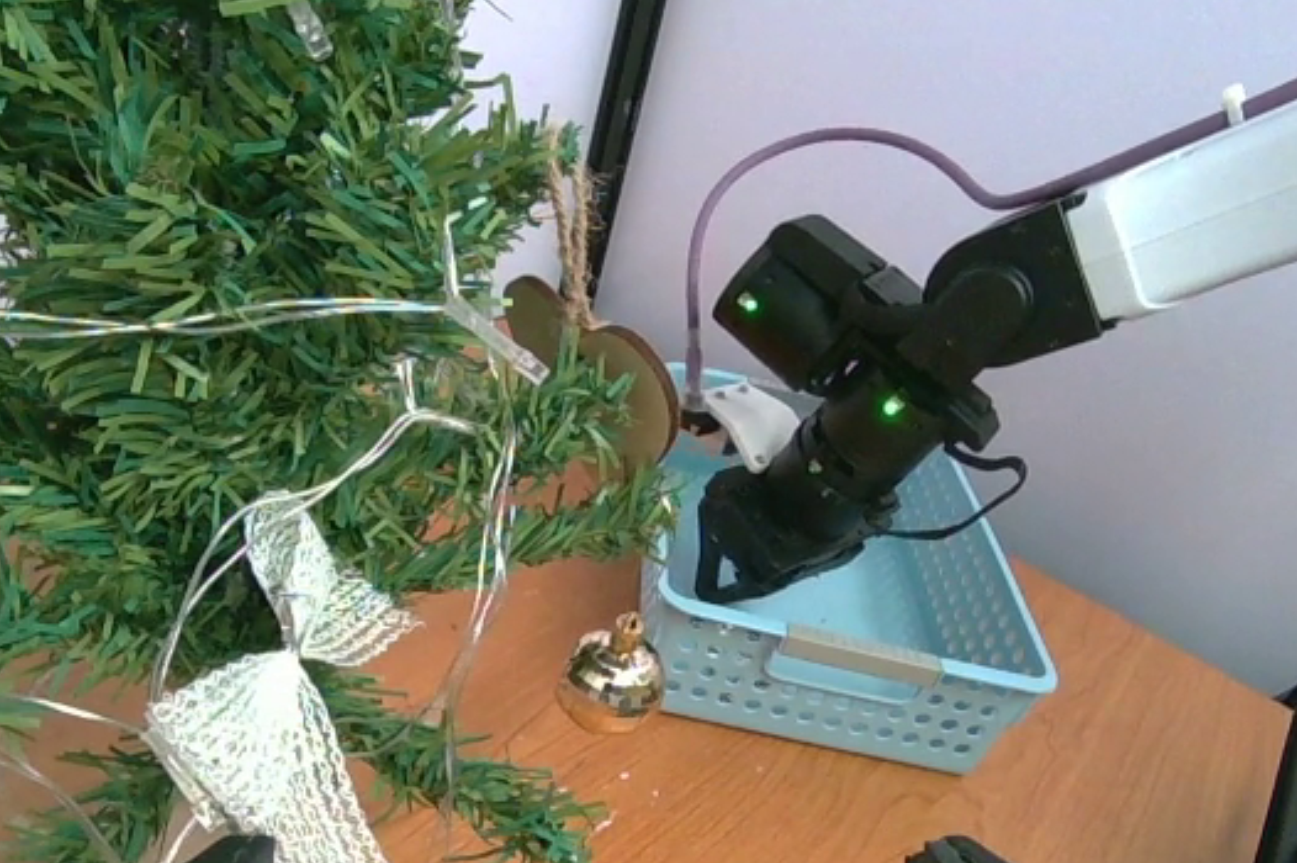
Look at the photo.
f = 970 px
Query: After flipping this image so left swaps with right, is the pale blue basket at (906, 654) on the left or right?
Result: left
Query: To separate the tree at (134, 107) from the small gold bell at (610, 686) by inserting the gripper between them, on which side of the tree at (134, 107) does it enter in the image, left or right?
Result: right
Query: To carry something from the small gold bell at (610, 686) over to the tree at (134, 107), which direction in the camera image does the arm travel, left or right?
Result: left
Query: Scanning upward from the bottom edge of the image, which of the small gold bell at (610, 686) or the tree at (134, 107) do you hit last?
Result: the tree
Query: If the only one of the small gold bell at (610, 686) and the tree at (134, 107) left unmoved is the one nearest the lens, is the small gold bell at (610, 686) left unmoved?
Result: no
